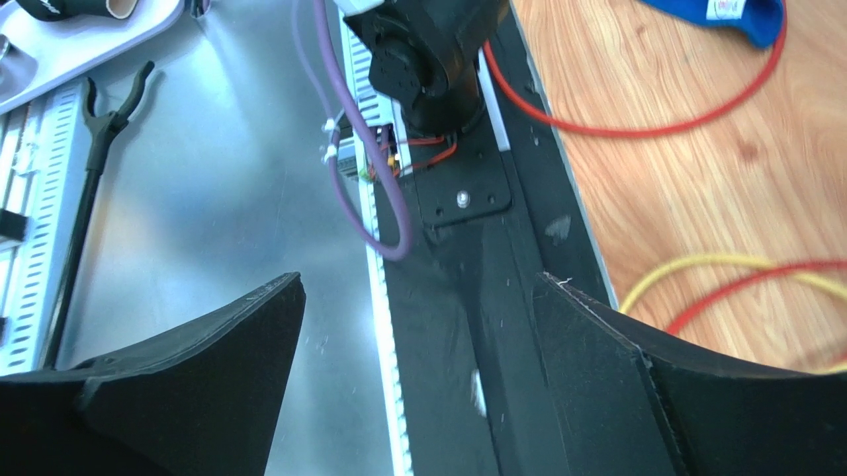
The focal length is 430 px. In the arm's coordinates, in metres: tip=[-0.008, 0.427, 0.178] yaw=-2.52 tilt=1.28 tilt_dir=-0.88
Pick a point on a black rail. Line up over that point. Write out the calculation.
Black rail: at (467, 327)
Going straight down, the gripper lands at: (475, 347)
Gap right in the image ≈ -0.005 m
Gap up in the image ≈ 0.013 m
Image right, in the arm's axes = (cos(yaw), sin(yaw)) = (cos(-2.52), sin(-2.52)) = (-0.813, -0.582)
Image up, in the arm's axes = (-sin(yaw), cos(yaw)) = (0.582, -0.813)
Move = gap right * image right + gap up * image up = -0.005 * (-0.813, -0.582) + 0.013 * (0.582, -0.813) = (0.012, -0.008) m
Goal = tip + move = (-0.008, 0.427) + (0.012, -0.008) = (0.004, 0.419) m
Length of the move = sqrt(0.012^2 + (-0.008)^2) = 0.014 m
Lined up before moving (within 0.02 m)? 0.014 < 0.02, so yes
